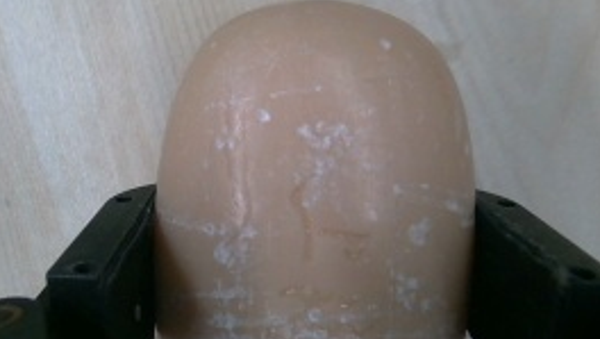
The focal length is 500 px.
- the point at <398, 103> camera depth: 7.2 centimeters
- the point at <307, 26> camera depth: 7.5 centimeters
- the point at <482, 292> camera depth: 8.3 centimeters
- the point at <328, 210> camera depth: 6.8 centimeters
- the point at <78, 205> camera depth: 12.5 centimeters
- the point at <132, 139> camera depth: 12.6 centimeters
